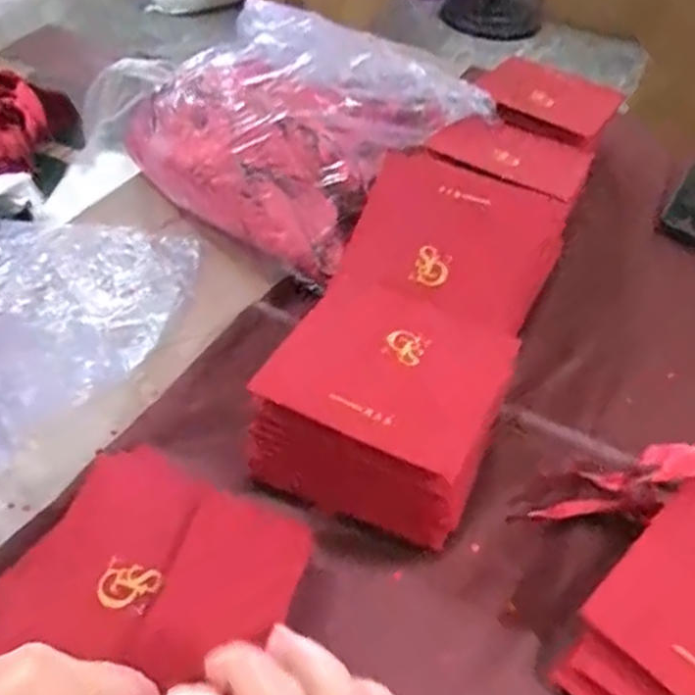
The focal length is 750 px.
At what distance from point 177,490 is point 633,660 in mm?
277

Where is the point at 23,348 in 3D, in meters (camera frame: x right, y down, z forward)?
(-0.249, 0.001, 0.577)

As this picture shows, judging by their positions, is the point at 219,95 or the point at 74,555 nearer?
the point at 74,555

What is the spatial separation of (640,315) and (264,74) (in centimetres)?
40.3

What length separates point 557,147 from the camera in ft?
2.456

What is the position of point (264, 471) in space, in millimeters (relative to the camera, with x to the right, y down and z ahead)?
(-56, 84, 510)

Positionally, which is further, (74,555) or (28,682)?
(74,555)

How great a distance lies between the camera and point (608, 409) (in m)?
0.634

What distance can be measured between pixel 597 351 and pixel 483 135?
0.234 meters

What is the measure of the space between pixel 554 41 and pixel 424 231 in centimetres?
241.3

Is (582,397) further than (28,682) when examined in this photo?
Yes

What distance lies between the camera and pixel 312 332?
50.8 cm

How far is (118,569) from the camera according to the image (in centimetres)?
42.4

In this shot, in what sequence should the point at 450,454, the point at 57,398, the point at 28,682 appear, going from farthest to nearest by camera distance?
1. the point at 57,398
2. the point at 450,454
3. the point at 28,682

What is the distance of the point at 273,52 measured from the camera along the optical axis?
25.97 inches

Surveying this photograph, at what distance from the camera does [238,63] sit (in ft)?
2.137

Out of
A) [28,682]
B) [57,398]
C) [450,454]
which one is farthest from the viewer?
[57,398]

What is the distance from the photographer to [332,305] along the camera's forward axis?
0.533 m

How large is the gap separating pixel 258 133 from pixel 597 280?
1.105 feet

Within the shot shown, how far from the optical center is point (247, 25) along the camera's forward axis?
2.493ft

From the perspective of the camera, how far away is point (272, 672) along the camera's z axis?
28.5cm

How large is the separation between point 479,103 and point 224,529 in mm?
506

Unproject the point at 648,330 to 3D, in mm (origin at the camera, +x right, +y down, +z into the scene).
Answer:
(275, -15, 693)
